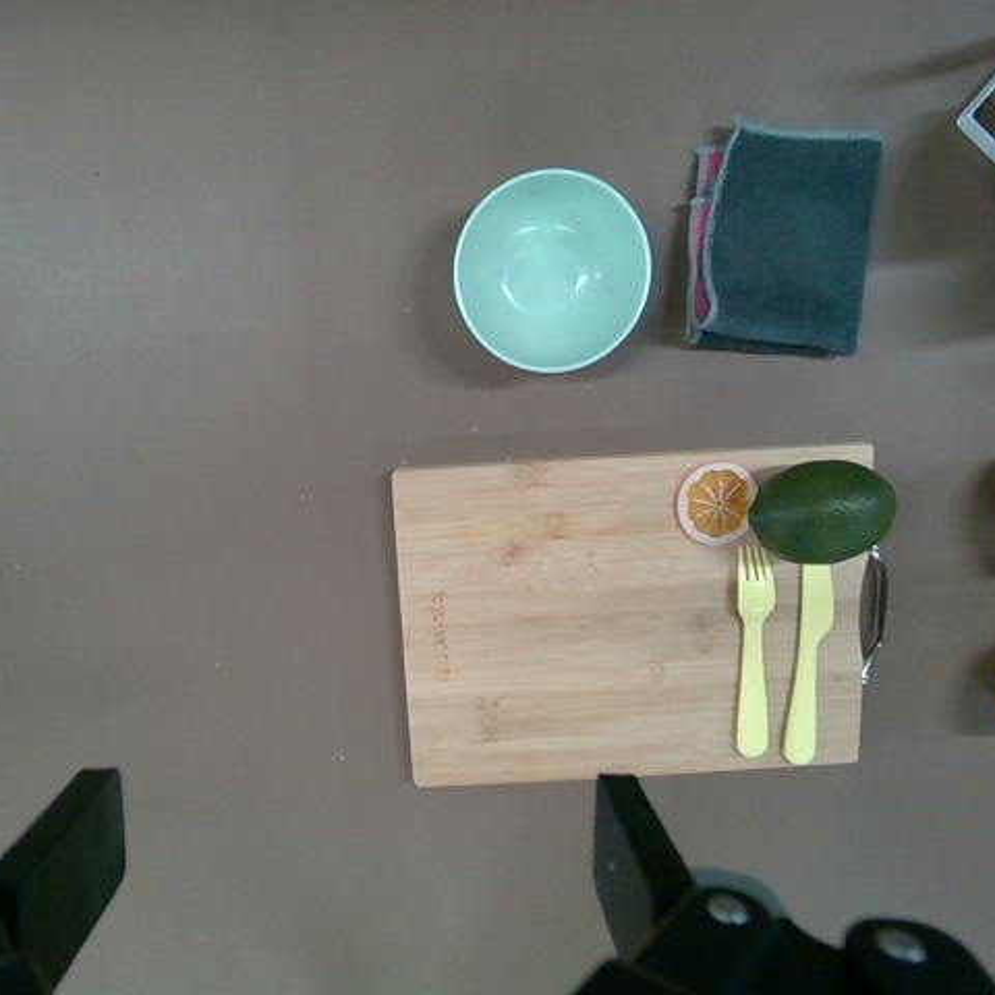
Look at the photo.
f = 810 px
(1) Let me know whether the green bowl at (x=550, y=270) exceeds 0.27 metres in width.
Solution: no
